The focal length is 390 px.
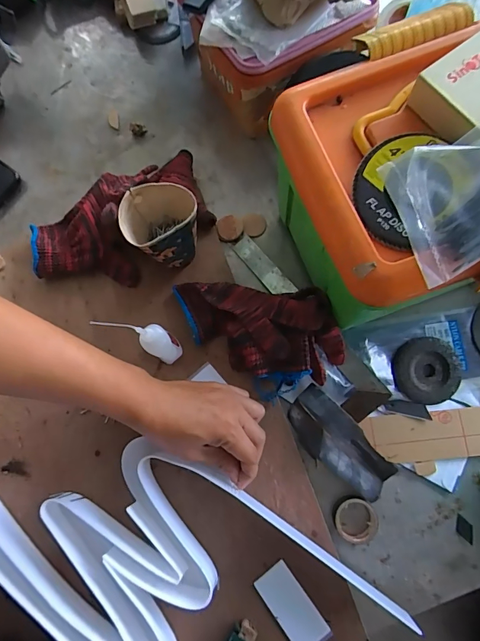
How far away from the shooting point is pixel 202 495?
1.390 feet

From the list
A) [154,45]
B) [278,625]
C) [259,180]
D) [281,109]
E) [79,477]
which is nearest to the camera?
[281,109]

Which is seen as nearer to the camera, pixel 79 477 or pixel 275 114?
pixel 275 114

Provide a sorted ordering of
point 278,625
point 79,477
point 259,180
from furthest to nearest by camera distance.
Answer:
1. point 259,180
2. point 79,477
3. point 278,625

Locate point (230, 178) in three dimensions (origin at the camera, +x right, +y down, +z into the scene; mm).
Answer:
(-14, -198, 541)

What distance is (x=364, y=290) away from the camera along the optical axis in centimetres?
29.9

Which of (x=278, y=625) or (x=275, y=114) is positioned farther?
(x=278, y=625)

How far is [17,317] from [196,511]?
271 millimetres

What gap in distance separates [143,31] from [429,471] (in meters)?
0.728

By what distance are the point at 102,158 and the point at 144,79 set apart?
0.148 m

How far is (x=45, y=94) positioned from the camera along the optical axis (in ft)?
1.900

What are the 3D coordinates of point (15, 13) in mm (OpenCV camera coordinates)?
(-340, -464, 586)

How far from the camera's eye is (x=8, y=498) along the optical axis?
433mm

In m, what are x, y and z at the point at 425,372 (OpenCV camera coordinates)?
(0.215, 0.060, 0.450)

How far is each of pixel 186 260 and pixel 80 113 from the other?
0.981 ft

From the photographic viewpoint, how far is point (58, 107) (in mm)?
578

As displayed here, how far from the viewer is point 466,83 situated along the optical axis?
0.296m

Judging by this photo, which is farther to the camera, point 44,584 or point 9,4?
point 9,4

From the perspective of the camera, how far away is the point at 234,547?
412 mm

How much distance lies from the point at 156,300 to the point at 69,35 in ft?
1.531

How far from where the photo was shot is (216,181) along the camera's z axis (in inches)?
21.06

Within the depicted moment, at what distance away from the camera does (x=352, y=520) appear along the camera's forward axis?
425 millimetres

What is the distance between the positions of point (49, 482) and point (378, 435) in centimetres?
37.4
